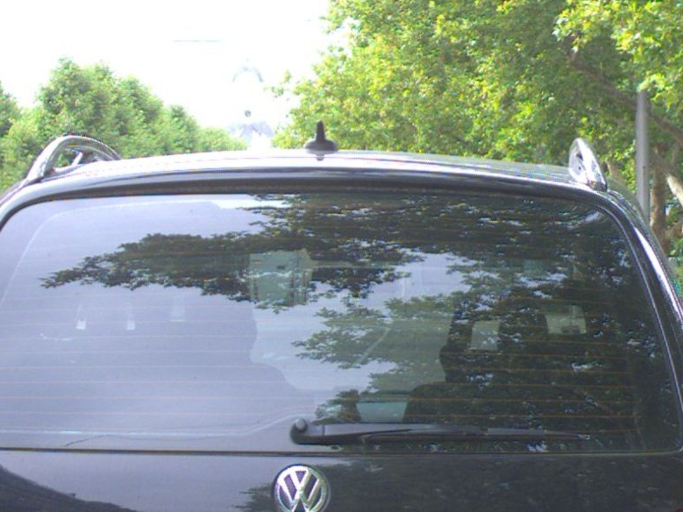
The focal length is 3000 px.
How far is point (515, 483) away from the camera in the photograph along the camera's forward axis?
5129mm

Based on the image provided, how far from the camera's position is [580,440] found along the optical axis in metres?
5.23

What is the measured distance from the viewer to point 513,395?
5.27 metres

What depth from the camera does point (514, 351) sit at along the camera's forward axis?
5202 millimetres
